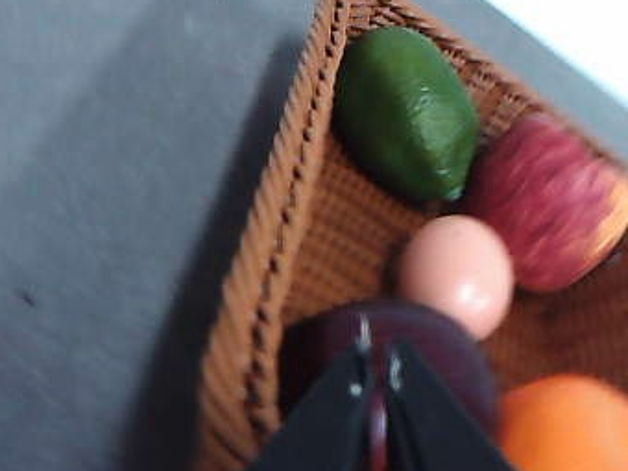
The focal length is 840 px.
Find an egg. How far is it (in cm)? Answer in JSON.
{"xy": [453, 274], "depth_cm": 30.2}
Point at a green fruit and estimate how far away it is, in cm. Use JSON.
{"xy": [405, 109], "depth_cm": 35.7}
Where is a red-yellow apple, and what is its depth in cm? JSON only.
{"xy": [558, 200], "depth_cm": 35.3}
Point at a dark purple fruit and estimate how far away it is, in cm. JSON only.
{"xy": [314, 342], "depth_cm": 21.5}
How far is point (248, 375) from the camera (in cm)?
18.4
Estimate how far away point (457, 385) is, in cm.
21.8
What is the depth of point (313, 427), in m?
0.10
